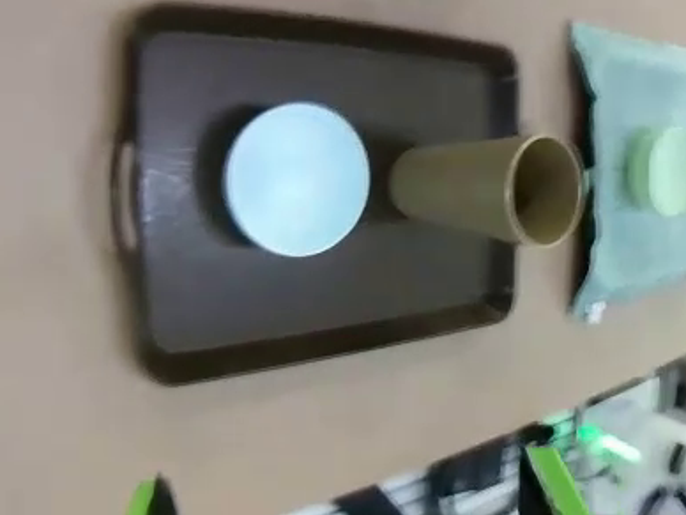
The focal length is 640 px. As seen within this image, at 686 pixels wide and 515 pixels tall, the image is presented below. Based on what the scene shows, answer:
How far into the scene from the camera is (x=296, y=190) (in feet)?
1.653

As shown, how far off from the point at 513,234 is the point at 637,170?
386 mm

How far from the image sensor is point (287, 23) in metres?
0.491

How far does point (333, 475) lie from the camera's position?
0.596 metres

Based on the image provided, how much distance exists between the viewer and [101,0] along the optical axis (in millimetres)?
430

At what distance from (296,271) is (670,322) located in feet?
2.114

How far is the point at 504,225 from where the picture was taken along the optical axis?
451 millimetres

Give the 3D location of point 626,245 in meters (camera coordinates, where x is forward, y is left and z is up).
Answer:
(0.774, -0.366, 0.015)

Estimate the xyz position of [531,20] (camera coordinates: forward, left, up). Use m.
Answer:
(0.657, -0.205, 0.264)

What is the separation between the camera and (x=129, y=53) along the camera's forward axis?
0.430m

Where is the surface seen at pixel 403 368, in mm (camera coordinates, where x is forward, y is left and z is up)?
(623, -59, -110)

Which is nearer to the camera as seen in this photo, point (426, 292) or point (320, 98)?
point (320, 98)

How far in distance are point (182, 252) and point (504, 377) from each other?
397 mm

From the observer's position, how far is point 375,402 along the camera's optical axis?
2.006 ft

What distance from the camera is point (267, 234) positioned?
479mm

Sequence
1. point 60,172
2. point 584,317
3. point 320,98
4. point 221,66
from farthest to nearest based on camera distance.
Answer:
point 584,317 → point 320,98 → point 221,66 → point 60,172

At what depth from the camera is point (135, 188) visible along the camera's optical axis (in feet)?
1.519

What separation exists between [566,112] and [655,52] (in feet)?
0.681

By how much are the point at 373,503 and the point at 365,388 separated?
11.05 inches

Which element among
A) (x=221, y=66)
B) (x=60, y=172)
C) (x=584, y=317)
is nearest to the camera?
(x=60, y=172)

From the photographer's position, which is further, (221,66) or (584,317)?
(584,317)

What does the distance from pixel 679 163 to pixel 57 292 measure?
29.19 inches

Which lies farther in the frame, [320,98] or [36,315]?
[320,98]
